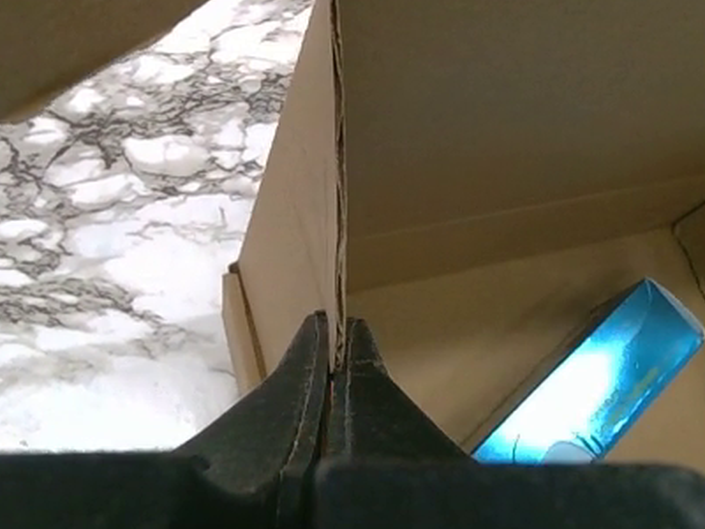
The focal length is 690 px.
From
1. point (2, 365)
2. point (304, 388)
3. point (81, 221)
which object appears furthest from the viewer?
point (81, 221)

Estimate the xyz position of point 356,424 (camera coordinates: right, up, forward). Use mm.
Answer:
(1, -20, 89)

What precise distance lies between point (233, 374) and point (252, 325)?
4.2 centimetres

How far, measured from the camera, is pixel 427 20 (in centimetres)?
13.4

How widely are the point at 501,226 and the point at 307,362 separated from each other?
193 millimetres

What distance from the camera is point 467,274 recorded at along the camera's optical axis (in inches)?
13.52

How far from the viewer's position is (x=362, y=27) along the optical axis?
0.429ft

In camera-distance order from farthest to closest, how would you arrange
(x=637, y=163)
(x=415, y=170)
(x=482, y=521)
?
(x=637, y=163) → (x=415, y=170) → (x=482, y=521)

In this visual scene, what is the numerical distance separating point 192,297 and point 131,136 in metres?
0.087

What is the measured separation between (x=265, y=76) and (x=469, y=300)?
0.521 ft

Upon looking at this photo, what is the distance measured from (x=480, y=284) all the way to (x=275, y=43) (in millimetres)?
170

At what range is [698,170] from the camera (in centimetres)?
29.2

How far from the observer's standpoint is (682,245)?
372mm

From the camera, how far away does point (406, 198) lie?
0.755 ft

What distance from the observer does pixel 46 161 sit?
0.325m

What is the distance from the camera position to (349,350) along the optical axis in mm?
123

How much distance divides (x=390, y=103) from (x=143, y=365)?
191mm

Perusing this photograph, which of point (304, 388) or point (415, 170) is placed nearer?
point (304, 388)

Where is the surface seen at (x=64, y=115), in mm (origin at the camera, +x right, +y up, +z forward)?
(-139, 72, 335)

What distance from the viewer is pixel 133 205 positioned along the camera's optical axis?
1.073 ft

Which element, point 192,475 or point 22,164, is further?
point 22,164

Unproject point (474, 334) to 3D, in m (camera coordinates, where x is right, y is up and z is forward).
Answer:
(0.059, -0.034, 0.334)

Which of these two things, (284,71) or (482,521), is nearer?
(482,521)
